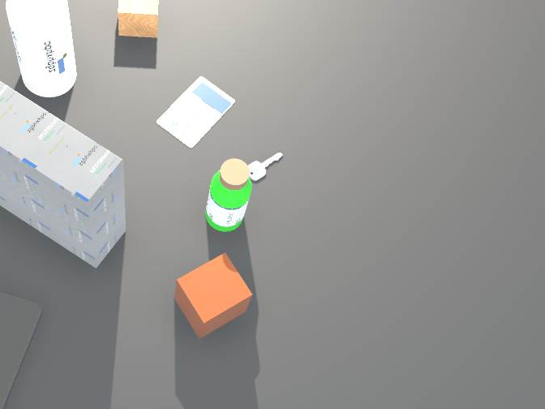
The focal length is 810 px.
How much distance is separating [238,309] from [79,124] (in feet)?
0.957

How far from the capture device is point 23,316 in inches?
33.10

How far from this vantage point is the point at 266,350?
2.863ft

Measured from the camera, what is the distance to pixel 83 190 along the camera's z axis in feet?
2.383

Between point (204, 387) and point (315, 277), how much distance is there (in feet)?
0.573

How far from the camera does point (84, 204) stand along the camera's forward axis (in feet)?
2.384

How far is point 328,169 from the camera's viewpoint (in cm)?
97.2

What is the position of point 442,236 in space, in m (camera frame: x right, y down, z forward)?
(0.201, 0.038, 0.959)

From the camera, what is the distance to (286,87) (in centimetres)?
100.9

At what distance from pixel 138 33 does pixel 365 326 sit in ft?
1.466

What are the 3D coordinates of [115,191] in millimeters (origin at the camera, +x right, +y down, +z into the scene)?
(-150, -12, 781)

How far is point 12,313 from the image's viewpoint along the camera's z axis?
33.07 inches

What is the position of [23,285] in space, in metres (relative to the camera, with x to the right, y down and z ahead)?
(-0.262, 0.085, 0.862)

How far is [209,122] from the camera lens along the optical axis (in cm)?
97.2

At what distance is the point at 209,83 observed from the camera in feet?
3.259

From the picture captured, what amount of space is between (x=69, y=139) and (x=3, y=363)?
245 millimetres

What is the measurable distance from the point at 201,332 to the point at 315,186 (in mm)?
230
